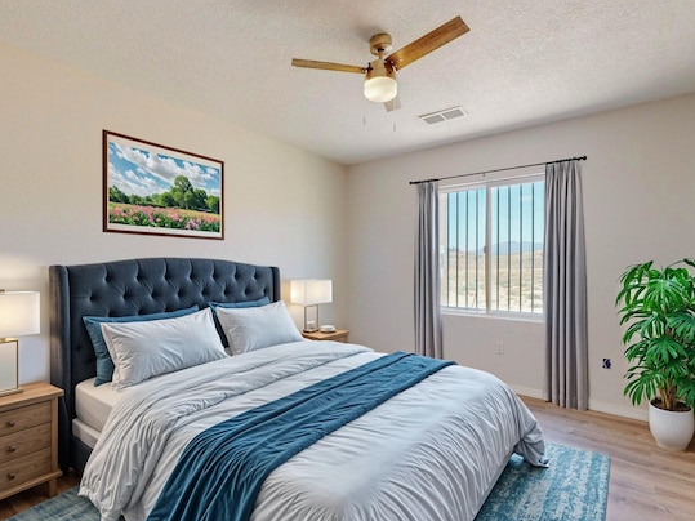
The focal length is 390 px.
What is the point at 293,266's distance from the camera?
14.5 ft

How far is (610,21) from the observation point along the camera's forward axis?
2.07 m

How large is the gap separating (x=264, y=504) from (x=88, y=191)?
254cm

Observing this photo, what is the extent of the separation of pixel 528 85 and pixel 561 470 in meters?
2.67

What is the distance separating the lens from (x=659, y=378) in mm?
2589

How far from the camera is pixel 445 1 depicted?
1974 millimetres

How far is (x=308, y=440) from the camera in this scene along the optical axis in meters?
1.56

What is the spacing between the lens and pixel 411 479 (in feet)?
4.68

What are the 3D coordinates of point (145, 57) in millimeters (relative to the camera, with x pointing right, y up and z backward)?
(-1290, 1301, -2590)

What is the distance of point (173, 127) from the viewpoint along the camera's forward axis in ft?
10.9

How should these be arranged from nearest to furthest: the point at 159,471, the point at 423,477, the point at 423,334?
the point at 423,477 → the point at 159,471 → the point at 423,334

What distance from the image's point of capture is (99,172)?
2917mm

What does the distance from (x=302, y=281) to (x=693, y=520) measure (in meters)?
3.35

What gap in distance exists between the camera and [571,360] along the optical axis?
3.43 m

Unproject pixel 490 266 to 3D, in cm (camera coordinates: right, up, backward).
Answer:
(153, -6, -408)

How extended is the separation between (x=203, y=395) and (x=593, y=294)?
3259mm

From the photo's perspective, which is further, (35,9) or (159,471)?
(35,9)

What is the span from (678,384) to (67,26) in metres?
4.45

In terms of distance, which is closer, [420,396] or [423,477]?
[423,477]

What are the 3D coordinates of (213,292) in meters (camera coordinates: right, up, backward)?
(-1.16, -0.28, -3.48)

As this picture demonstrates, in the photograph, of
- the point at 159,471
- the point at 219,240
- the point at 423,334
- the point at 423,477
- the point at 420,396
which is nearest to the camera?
the point at 423,477

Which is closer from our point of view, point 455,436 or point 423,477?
point 423,477

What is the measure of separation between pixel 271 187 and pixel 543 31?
2817 millimetres
